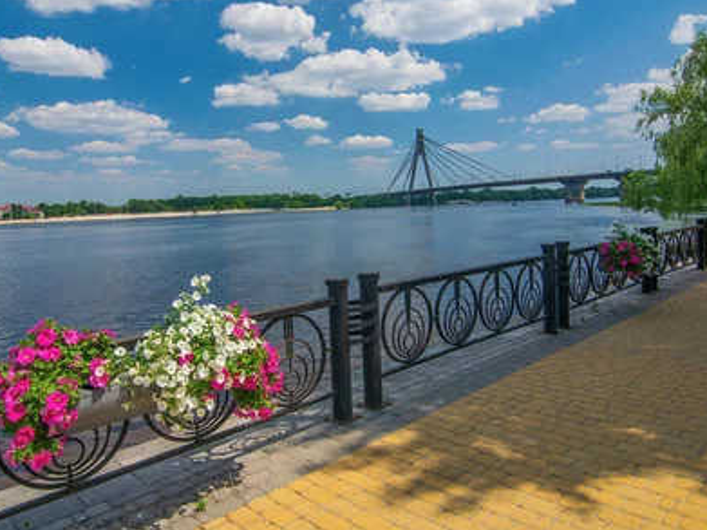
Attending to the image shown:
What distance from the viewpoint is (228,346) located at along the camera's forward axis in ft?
10.8

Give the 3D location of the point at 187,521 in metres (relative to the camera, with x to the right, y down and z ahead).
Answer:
(-0.97, 1.50, 3.31)

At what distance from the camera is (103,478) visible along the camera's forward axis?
3.44 m

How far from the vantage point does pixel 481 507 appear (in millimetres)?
3311

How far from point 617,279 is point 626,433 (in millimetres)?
5169

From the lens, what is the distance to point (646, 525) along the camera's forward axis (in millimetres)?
3068

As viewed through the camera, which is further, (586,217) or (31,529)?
(586,217)

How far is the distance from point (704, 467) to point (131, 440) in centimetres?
552

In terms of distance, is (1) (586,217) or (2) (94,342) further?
(1) (586,217)

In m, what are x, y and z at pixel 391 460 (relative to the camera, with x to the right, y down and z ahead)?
(0.27, 1.38, 3.96)

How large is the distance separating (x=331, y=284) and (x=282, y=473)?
56.0 inches

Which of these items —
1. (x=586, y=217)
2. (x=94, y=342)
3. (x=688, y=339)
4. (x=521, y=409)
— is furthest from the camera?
(x=586, y=217)

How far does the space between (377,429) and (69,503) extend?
2194 millimetres

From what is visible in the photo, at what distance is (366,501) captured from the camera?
3.45 m

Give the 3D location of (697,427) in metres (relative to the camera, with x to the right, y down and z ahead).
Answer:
(2.63, 1.24, 4.24)

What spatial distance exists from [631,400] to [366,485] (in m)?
2.66

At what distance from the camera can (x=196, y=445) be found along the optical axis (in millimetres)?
3855

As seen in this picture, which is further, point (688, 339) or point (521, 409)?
point (688, 339)

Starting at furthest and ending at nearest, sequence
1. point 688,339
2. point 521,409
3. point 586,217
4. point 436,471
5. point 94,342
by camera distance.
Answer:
1. point 586,217
2. point 688,339
3. point 521,409
4. point 436,471
5. point 94,342

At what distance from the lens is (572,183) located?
7835 centimetres

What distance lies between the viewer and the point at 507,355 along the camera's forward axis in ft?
21.1

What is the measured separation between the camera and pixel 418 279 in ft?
17.7

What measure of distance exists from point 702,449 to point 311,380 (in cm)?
295
